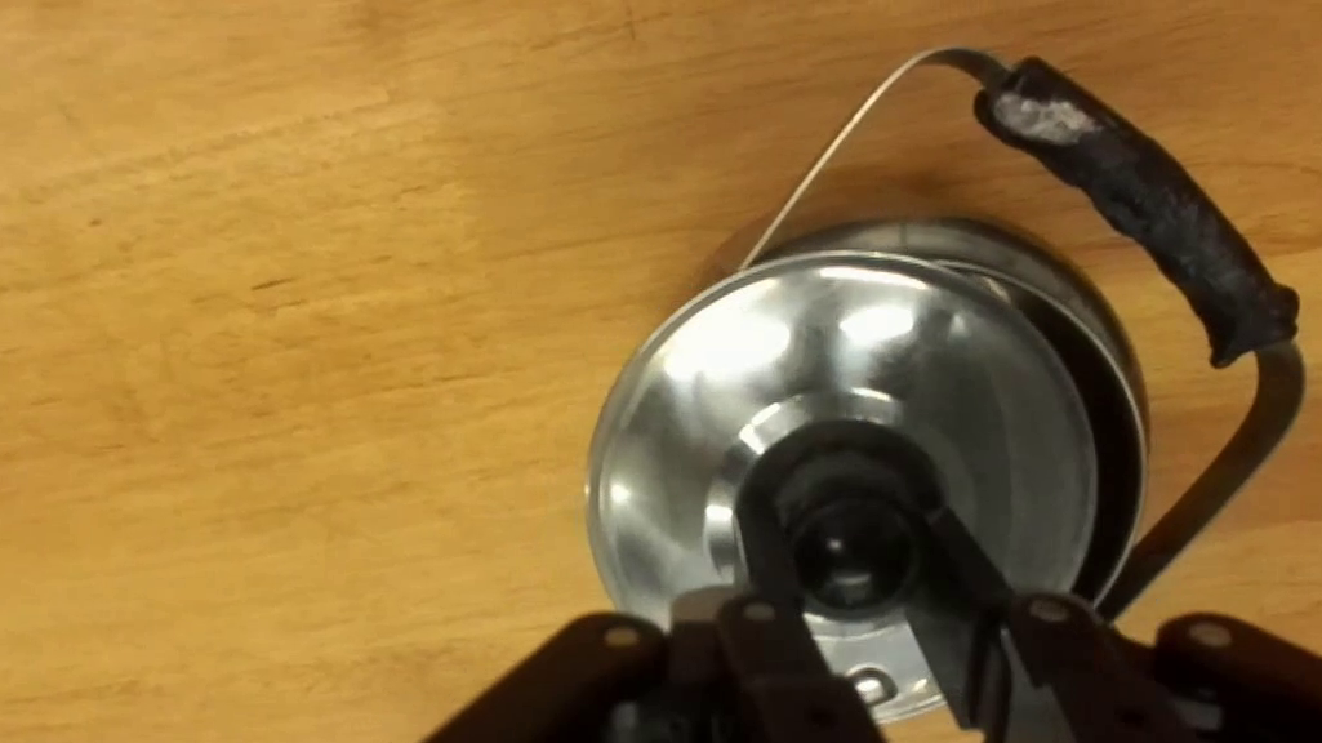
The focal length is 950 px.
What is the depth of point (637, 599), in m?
0.188
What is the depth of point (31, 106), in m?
0.241
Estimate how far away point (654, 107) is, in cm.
23.3
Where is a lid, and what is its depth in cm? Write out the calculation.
Position in the image: (862, 337)
Edge pixels: (593, 449), (1082, 409)
Apparent size = sqrt((1082 - 593)^2 + (449 - 409)^2) = 491 px
Actual size ≈ 9.1 cm
Depth = focal length * actual size / apparent size = 950 * 9.1 / 491 = 17.6 cm
